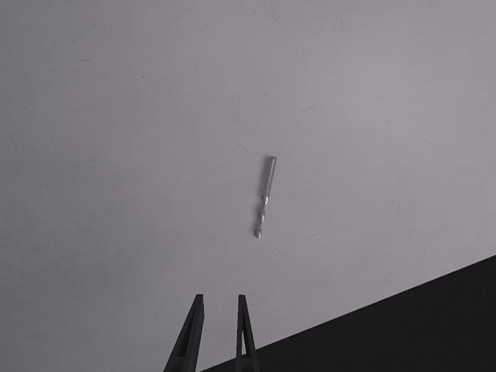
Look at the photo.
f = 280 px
Prompt: How much distance separates the camera from the drill bit? In m, please.
Response: Depth: 0.203 meters.

Prompt: Along the hand's up/down axis, how far is the drill bit from the gripper's pointing line? In m, please.
Response: Move 0.008 meters up.

Prompt: Tell me whether the drill bit sits left of the fingers. Return a boolean.
Response: false

Prompt: how much sideways and how much vertical for the gripper to target the point at (280, 125)
In m, please.
Response: Correction is 0.034 meters right and 0.056 meters up.

Prompt: Is the point at (184, 71) less than 0.09 meters from the gripper's fingertips? Return a boolean.
Response: false

Prompt: Determine the left-right offset of the point at (18, 125) from the fingertips. In m, please.
Response: Maybe 0.138 meters left.

Prompt: Tell me the up/down offset of the point at (18, 125) relative to the end effector's line of sight in the wrist image. In m, please.
Response: Roughly 0.057 meters up.

